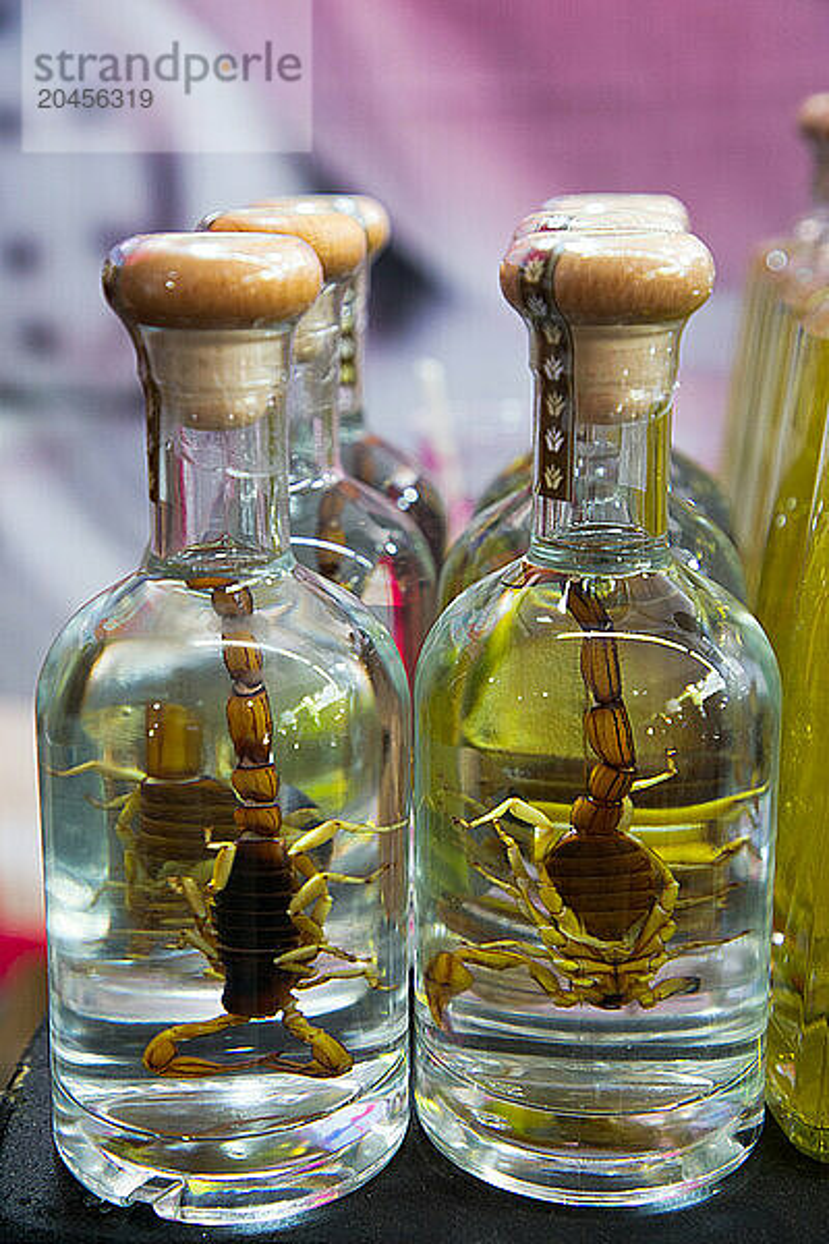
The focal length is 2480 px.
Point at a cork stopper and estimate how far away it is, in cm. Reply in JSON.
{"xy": [212, 318], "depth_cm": 41.8}
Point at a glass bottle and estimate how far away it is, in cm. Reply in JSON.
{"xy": [220, 799], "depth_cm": 44.0}
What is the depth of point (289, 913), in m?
0.446
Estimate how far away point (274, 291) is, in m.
0.418
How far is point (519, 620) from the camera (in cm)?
45.3
